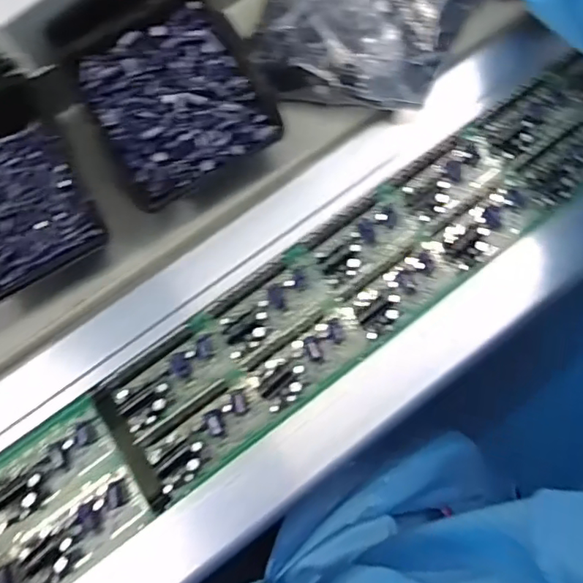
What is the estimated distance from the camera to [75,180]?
41.3cm

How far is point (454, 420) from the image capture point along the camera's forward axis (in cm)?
56.2

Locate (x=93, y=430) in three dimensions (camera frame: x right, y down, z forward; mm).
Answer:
(-134, 93, 423)

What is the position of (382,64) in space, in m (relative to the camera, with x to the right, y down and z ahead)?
(0.065, -0.162, 0.370)

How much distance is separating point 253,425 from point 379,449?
20.9 centimetres

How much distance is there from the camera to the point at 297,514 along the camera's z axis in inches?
21.70

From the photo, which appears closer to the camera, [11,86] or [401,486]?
[11,86]

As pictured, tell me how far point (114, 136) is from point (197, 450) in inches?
8.79

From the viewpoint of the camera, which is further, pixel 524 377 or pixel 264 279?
pixel 524 377

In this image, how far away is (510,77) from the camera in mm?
417

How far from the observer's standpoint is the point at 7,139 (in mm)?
426

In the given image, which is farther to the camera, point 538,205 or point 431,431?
point 431,431

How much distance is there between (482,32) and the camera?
16.30 inches

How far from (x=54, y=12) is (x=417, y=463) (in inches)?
19.73

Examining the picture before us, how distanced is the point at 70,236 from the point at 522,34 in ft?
1.261

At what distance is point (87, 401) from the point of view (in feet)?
1.410

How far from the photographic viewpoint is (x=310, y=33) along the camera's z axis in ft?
1.255

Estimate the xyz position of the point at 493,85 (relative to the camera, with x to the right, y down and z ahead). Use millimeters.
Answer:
(167, -171, 422)

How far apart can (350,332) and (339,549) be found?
21.4 centimetres

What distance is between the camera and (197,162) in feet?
1.287

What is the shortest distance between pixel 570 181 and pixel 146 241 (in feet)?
1.050
